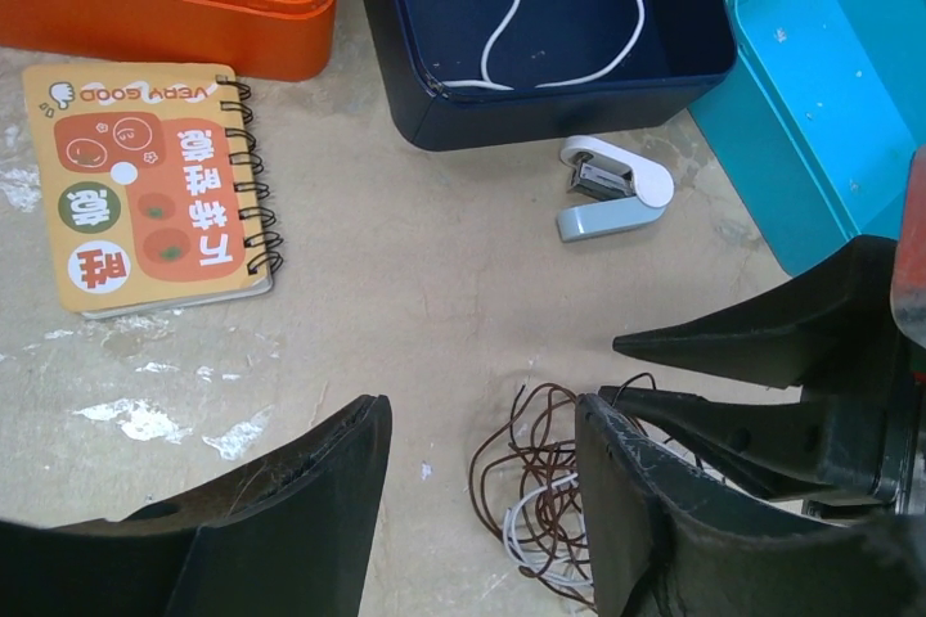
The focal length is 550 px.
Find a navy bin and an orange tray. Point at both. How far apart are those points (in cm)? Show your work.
Navy bin: pixel (563, 37), depth ≈ 33.0 cm
Orange tray: pixel (264, 37), depth ≈ 23.7 cm
Offset in the image plane ≈ 14.6 cm
Depth offset = 33.0 - 23.7 = 9.3 cm
Straight-line distance = √(offset in the image plane² + depth offset²) = √(14.6² + 9.3²) = 17.3 cm
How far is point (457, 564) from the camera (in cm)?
27.5
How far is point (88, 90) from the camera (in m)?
0.231
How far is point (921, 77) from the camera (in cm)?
40.7
